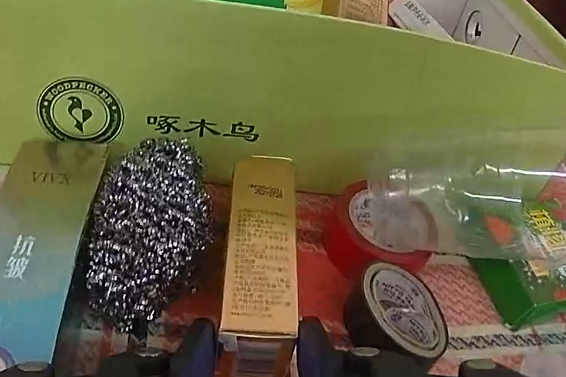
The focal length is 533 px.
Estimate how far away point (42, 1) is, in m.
0.167
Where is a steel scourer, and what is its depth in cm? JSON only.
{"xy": [150, 232], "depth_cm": 16.7}
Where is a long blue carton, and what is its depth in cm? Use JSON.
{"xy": [14, 275], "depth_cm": 15.6}
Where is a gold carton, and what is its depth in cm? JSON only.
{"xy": [261, 246], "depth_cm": 16.7}
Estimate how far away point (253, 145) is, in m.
0.221
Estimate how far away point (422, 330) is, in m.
0.178
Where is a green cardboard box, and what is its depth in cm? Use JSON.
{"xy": [193, 89], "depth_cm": 19.9}
